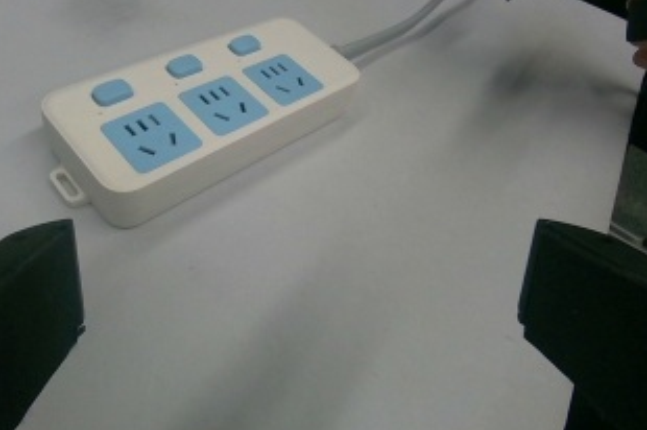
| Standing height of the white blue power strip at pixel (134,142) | 3.0 centimetres |
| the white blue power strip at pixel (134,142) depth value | 20.3 centimetres |
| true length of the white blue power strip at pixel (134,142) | 17.3 centimetres |
